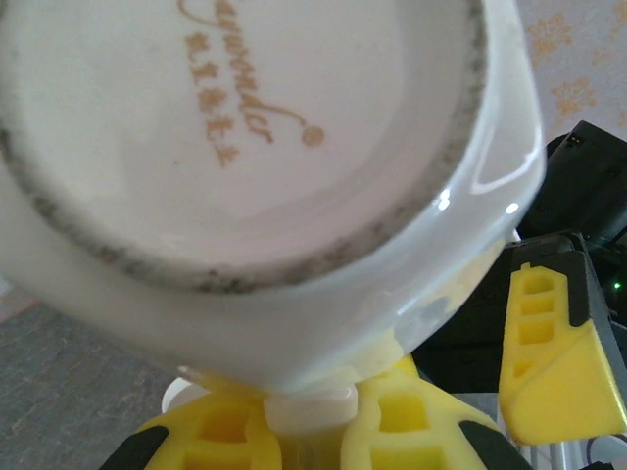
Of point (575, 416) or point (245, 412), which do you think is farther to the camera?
point (575, 416)

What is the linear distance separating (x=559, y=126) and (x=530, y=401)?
58.0 centimetres

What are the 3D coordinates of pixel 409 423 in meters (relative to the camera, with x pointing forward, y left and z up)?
(0.074, -0.019, -0.036)

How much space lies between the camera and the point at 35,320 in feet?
1.826

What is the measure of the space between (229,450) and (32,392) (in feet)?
1.810

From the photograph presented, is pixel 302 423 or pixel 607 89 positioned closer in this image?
pixel 302 423

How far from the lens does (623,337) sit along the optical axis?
0.744 feet

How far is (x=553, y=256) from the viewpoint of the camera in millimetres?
151

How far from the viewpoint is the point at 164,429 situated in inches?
2.59

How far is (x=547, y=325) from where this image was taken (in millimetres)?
123

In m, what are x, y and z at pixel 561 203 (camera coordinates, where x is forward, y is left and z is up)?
(0.223, -0.148, 0.019)

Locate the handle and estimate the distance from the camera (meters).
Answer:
(309,406), 0.065 meters

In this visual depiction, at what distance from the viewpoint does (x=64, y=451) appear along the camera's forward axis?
1.408ft

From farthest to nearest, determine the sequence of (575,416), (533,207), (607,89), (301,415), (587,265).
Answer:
(607,89) → (533,207) → (587,265) → (575,416) → (301,415)

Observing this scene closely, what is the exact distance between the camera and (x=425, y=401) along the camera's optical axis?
0.071 m

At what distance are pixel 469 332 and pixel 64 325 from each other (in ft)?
1.909

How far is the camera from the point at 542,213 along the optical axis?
0.230m

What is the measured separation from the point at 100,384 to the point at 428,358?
1.542 feet
